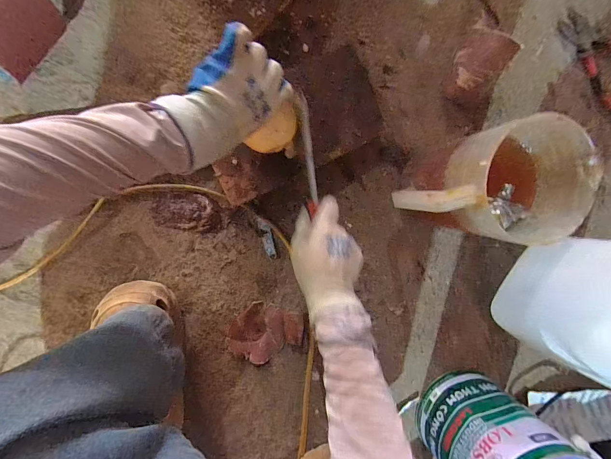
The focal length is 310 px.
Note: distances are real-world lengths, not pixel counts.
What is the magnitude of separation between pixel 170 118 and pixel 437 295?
489mm

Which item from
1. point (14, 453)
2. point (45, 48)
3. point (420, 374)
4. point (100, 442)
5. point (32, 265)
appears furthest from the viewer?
point (420, 374)

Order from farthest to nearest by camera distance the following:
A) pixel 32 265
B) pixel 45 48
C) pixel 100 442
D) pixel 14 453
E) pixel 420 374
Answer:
pixel 420 374, pixel 32 265, pixel 45 48, pixel 100 442, pixel 14 453

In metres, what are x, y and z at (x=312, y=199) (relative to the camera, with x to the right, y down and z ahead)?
(0.009, -0.039, 0.403)

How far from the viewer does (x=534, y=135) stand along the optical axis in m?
0.368

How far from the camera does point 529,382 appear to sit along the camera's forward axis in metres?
0.581

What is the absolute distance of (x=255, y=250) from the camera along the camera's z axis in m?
0.498

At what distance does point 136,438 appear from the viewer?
0.209 m

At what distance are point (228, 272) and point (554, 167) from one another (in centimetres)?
46.3

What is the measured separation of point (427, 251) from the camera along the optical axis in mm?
535

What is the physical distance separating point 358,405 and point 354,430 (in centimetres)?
2.2

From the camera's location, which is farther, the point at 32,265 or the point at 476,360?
the point at 476,360

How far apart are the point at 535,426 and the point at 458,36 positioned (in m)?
0.591

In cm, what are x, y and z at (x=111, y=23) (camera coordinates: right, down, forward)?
(-27.4, -29.0, 44.1)

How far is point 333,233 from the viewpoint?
380 millimetres

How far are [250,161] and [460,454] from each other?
500mm

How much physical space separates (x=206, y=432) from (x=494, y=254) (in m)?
0.573

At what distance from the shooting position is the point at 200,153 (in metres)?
0.293

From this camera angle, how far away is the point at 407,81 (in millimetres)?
508

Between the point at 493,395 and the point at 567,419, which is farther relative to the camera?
the point at 567,419

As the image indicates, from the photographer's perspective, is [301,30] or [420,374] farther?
[420,374]

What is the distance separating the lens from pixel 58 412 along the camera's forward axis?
169 mm

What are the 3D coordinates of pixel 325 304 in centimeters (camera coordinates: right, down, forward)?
(2.2, 8.5, 35.3)
